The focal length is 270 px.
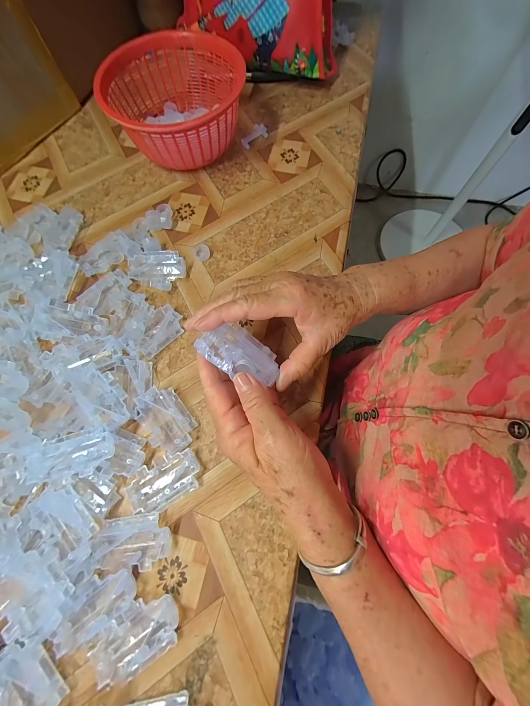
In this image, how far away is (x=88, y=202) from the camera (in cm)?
39.2

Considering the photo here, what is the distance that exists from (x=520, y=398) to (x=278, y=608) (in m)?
0.253

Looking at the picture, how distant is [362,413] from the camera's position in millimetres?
294

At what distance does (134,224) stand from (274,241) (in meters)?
0.192

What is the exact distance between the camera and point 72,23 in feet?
1.724

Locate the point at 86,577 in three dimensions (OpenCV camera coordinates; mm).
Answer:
(-156, 196, 236)

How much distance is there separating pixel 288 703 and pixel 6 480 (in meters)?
0.769

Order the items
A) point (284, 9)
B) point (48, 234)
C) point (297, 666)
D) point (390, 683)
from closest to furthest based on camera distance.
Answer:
1. point (390, 683)
2. point (48, 234)
3. point (284, 9)
4. point (297, 666)

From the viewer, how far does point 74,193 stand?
0.397 meters

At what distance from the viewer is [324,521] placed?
186mm

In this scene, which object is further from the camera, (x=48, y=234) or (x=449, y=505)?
(x=48, y=234)

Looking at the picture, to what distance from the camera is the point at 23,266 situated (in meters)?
0.337

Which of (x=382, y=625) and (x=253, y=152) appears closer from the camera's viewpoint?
(x=382, y=625)

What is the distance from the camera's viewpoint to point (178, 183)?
40.0cm

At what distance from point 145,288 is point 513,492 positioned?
382mm

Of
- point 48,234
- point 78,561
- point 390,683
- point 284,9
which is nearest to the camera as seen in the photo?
point 390,683

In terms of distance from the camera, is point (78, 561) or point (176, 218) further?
point (176, 218)

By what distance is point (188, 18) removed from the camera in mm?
501

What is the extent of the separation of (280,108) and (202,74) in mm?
133

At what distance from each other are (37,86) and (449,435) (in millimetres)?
688

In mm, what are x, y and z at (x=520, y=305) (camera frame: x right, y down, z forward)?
(173, -32, 184)

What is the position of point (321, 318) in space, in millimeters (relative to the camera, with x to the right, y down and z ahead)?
(49, -29, 233)

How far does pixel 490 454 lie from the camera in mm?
173
